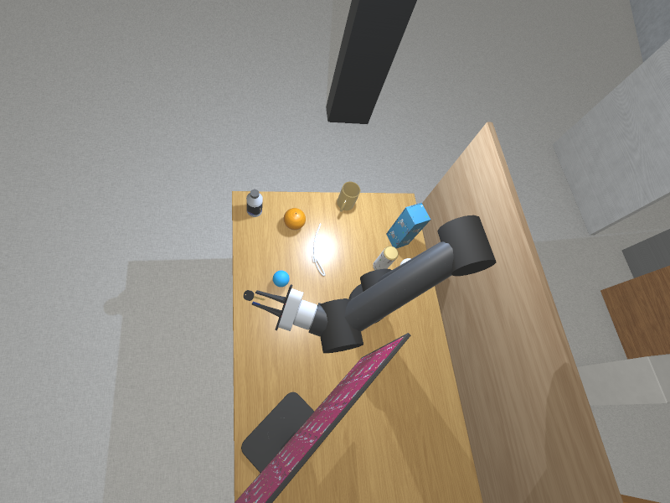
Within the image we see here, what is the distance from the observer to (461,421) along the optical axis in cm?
122.9

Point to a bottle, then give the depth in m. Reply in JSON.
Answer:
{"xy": [254, 203], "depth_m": 1.290}

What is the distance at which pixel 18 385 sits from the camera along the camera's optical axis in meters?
1.610

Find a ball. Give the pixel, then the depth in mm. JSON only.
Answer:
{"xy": [280, 278], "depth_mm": 1240}

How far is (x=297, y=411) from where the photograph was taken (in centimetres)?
113.2

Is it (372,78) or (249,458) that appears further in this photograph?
(372,78)

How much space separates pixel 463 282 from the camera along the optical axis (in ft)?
4.479

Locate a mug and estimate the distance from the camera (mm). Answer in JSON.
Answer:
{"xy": [347, 200], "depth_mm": 1381}

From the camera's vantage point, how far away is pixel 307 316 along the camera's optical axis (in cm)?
94.5

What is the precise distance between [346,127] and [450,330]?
1646 millimetres

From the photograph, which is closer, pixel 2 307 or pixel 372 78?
pixel 2 307

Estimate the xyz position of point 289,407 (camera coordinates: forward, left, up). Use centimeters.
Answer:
(113.2, 13.8, -47.1)

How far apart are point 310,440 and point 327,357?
505 millimetres

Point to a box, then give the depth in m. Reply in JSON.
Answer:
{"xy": [408, 225], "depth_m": 1.290}

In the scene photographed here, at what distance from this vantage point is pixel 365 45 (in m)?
2.029

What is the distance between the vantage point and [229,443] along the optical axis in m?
1.681

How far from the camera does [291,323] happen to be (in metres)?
0.960

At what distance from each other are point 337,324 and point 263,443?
17.88 inches

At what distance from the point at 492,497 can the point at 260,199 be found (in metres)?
1.261

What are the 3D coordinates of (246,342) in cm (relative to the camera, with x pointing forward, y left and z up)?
(119.1, 28.2, -29.0)

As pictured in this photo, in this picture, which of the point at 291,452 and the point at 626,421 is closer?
the point at 291,452
